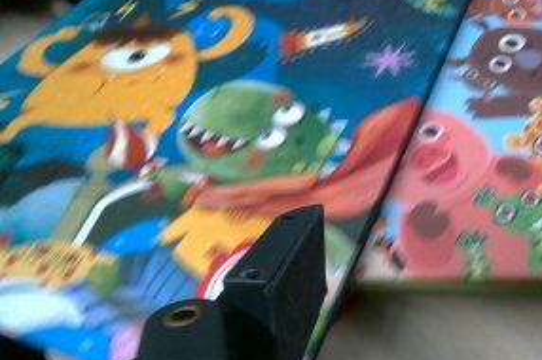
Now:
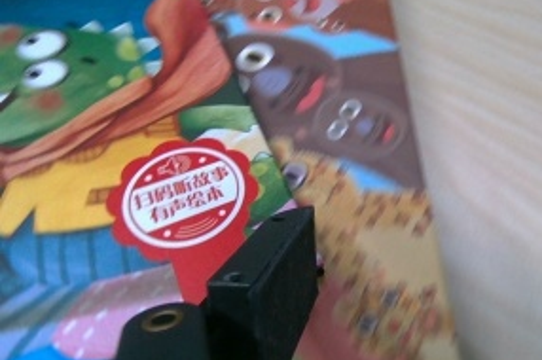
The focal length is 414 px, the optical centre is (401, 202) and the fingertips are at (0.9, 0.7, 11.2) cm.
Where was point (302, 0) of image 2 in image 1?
[540, 2]
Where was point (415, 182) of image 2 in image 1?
out of view
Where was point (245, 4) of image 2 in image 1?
[496, 7]
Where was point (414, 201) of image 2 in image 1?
out of view
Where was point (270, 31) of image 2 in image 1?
[519, 25]
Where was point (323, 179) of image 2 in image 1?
out of view
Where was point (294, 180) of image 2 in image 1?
out of view
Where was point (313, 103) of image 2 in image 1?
out of view
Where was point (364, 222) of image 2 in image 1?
out of view
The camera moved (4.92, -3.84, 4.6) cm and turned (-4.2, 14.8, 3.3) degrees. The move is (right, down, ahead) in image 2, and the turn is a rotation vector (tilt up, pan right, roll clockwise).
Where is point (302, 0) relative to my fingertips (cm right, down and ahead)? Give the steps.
In image 1: (540, 2)
Lens distortion: small
With the camera's turn undone = (540, 2) rotated by (4.2, -14.8, -3.3) degrees = (419, -31)
Parallax in x = 419 - 302 = 117 px
Pixels from centre = 419 - 401 = 18 px
Depth = (focal length * move right - pixels from centre * move ahead) / parallax = (414 * 4.92 - 18 * 4.6) / 117 = (2036.88 - 82.8) / 117 = 1954.08 / 117 = 16.7 cm
Right of the camera = (x - centre x) * depth / focal length = (302 - 401) * 16.7 / 414 = -4.0 cm
Down from the camera = (y - centre y) * depth / focal length = (0 - 202) * 16.7 / 414 = -8.1 cm
Offset = (right, down, depth) - fingertips = (-4.0, -8.1, 16.7) - (0.9, 0.7, 11.2) = (-4.9, -8.8, 5.5) cm
If I closed now, would that point be between the fingertips? no
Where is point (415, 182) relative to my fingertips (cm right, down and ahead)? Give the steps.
In image 1: out of view, so can't triangulate
Depth by eye ~ 12.8 cm
Right of the camera = (x - centre x) * depth / focal length = (415 - 401) * 12.8 / 414 = 0.4 cm
Down from the camera = (y - centre y) * depth / focal length = (182 - 202) * 12.8 / 414 = -0.6 cm
Offset = (right, down, depth) - fingertips = (0.4, -0.6, 12.8) - (0.9, 0.7, 11.2) = (-0.5, -1.3, 1.6) cm
If I closed now, would that point be between the fingertips? no
